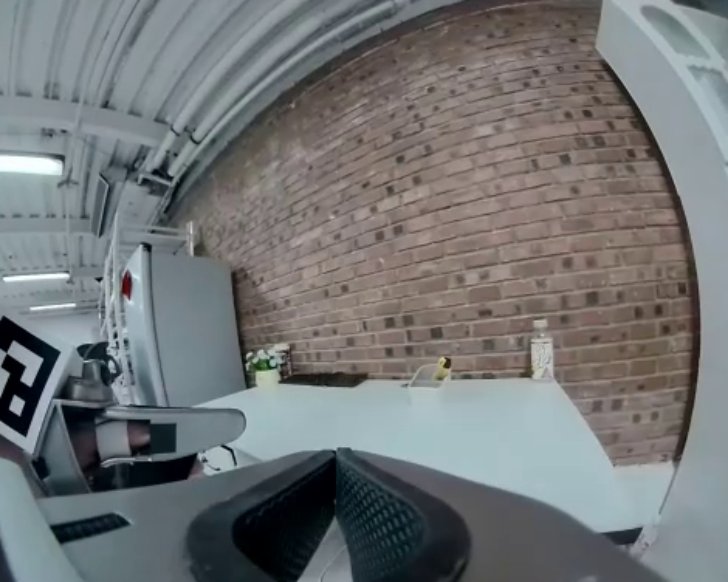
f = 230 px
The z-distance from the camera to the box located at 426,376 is 0.634 m.
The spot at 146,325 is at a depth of 0.807 m.
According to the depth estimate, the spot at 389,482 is 0.064 m from the camera.
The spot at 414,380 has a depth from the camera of 0.592 m.
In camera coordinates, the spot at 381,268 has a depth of 0.924 m.
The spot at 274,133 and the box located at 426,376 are 1.535 m apart.
